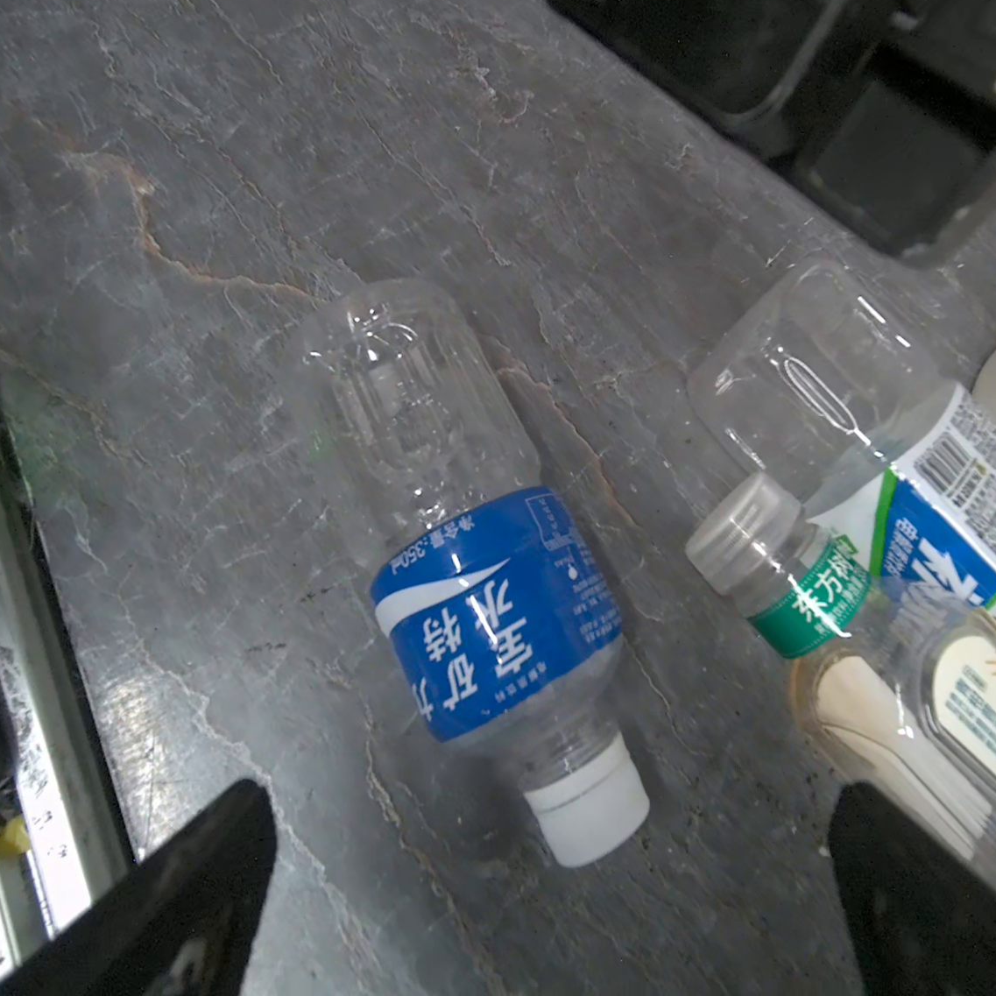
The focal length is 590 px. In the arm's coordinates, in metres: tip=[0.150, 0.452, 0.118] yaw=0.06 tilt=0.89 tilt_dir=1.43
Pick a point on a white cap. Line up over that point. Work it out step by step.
White cap: pixel (590, 808)
Going straight down, the gripper lands at: (473, 768)
Gap right in the picture ~ 0.026 m
Gap up in the picture ~ -0.008 m
Picture right, in the arm's axes = (cos(yaw), sin(yaw)) = (cos(0.06), sin(0.06)) = (0.998, 0.060)
Picture up, in the arm's axes = (-sin(yaw), cos(yaw)) = (-0.060, 0.998)
Move = gap right * picture right + gap up * picture up = 0.026 * (0.998, 0.060) + (-0.008) * (-0.060, 0.998) = (0.026, -0.006) m
Goal = tip + move = (0.150, 0.452) + (0.026, -0.006) = (0.176, 0.446) m
Length of the move = sqrt(0.026**2 + (-0.006)**2) = 0.027 m
Lined up before the move (within 0.02 m)? 0.027 >= 0.02, so no
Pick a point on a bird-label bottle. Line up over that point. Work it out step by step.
Bird-label bottle: pixel (923, 705)
Going straight down, the gripper lands at: (473, 768)
Gap right in the picture ~ 0.124 m
Gap up in the picture ~ 0.016 m
Picture right, in the arm's axes = (cos(yaw), sin(yaw)) = (cos(0.06), sin(0.06)) = (0.998, 0.060)
Picture up, in the arm's axes = (-sin(yaw), cos(yaw)) = (-0.060, 0.998)
Move = gap right * picture right + gap up * picture up = 0.124 * (0.998, 0.060) + 0.016 * (-0.060, 0.998) = (0.123, 0.023) m
Goal = tip + move = (0.150, 0.452) + (0.123, 0.023) = (0.273, 0.475) m
Length of the move = sqrt(0.123**2 + 0.023**2) = 0.125 m
Lined up before the move (within 0.02 m)? 0.125 >= 0.02, so no
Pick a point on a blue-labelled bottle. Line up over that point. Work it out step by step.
Blue-labelled bottle: pixel (491, 596)
Going straight down, the gripper lands at: (473, 768)
Gap right in the picture ~ -0.005 m (as if seen from straight overhead; perspective puts the point's pixel right of the landing spot)
Gap up in the picture ~ 0.040 m
Picture right, in the arm's axes = (cos(yaw), sin(yaw)) = (cos(0.06), sin(0.06)) = (0.998, 0.060)
Picture up, in the arm's axes = (-sin(yaw), cos(yaw)) = (-0.060, 0.998)
Move = gap right * picture right + gap up * picture up = -0.005 * (0.998, 0.060) + 0.040 * (-0.060, 0.998) = (-0.007, 0.040) m
Goal = tip + move = (0.150, 0.452) + (-0.007, 0.040) = (0.143, 0.492) m
Length of the move = sqrt((-0.007)**2 + 0.040**2) = 0.041 m
Lined up before the move (within 0.02 m)? 0.041 >= 0.02, so no
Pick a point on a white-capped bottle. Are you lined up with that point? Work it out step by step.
White-capped bottle: pixel (818, 399)
Going straight down, the gripper lands at: (473, 768)
Gap right in the picture ~ 0.107 m
Gap up in the picture ~ 0.108 m
Picture right, in the arm's axes = (cos(yaw), sin(yaw)) = (cos(0.06), sin(0.06)) = (0.998, 0.060)
Picture up, in the arm's axes = (-sin(yaw), cos(yaw)) = (-0.060, 0.998)
Move = gap right * picture right + gap up * picture up = 0.107 * (0.998, 0.060) + 0.108 * (-0.060, 0.998) = (0.100, 0.114) m
Goal = tip + move = (0.150, 0.452) + (0.100, 0.114) = (0.250, 0.566) m
Length of the move = sqrt(0.100**2 + 0.114**2) = 0.152 m
Lined up (within 0.02 m)? 0.152 >= 0.02, so no
